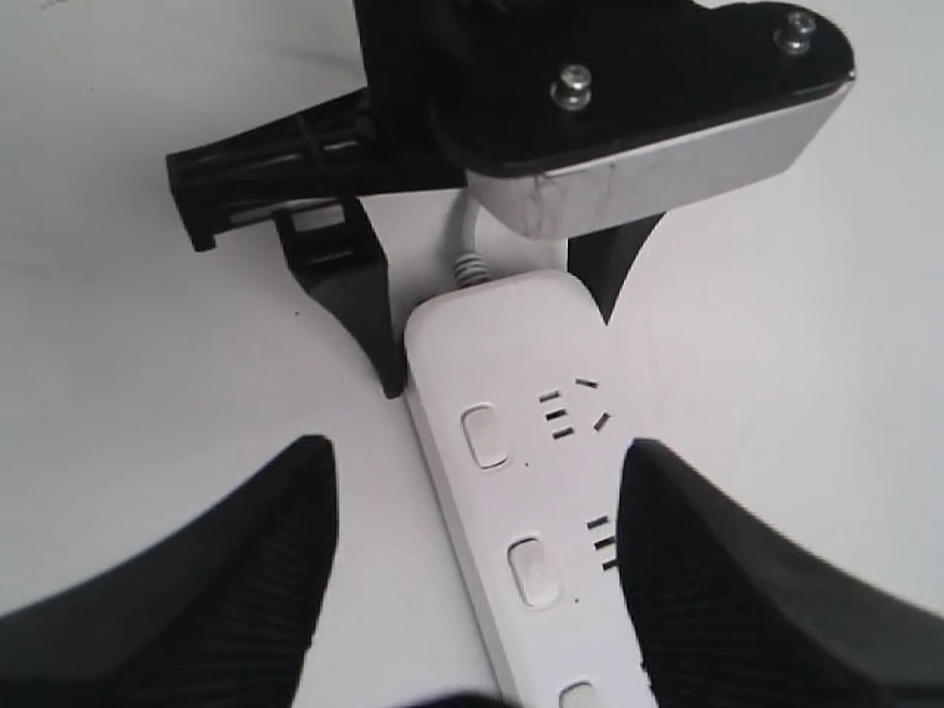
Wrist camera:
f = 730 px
Measured only along the gripper's pointing direction, how far away from the fingertips is the power strip at (500, 356)? Round it.
Answer:
12 cm
For alignment with the switch at (534, 571), is a rightward move of the end effector required?
Answer:
Yep
What is the projected distance from the fingertips to the switch at (534, 571) along the approach direction? Round it.
Answer:
8 cm
Report the switch at (534, 571)'s offset above or below the gripper's aim line in the gripper's frame. Round it.
Answer:
7 cm down
